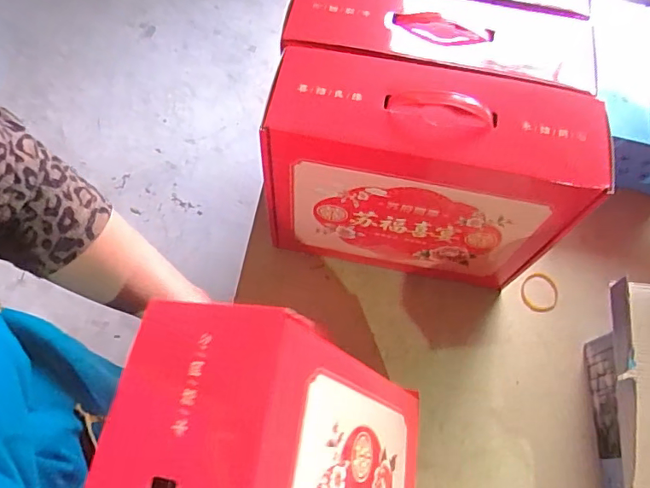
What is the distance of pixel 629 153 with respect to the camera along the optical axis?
2.381 feet

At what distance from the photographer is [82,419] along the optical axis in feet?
1.421

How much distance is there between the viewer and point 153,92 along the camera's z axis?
1722 mm

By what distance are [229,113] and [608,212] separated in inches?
48.41

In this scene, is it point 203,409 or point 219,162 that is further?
point 219,162

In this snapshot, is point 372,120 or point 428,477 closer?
point 372,120

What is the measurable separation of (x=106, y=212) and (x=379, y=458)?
307 millimetres

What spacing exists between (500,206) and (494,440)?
1.013ft

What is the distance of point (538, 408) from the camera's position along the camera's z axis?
0.645 meters

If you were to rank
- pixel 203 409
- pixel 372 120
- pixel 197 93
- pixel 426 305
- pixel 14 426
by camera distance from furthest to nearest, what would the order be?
pixel 197 93 → pixel 426 305 → pixel 372 120 → pixel 203 409 → pixel 14 426

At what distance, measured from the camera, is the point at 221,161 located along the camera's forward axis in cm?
155.7

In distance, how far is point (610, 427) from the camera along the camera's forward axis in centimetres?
59.6

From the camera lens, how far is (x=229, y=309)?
0.334 metres

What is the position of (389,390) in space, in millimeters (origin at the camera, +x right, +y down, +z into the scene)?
(60, 137, 458)

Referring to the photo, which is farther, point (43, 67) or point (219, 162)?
point (43, 67)

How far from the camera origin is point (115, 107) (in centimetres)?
169.7

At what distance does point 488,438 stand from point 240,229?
1.130 m

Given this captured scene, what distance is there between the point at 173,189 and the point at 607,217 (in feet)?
4.020

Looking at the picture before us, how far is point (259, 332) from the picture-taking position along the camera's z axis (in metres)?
0.324

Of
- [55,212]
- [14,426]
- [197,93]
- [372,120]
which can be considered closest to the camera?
[14,426]

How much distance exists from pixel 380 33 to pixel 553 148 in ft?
0.735

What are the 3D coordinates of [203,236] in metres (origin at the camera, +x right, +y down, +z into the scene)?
(-0.399, -0.024, 1.612)

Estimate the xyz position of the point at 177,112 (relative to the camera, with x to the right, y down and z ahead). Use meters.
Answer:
(-0.503, -0.451, 1.678)
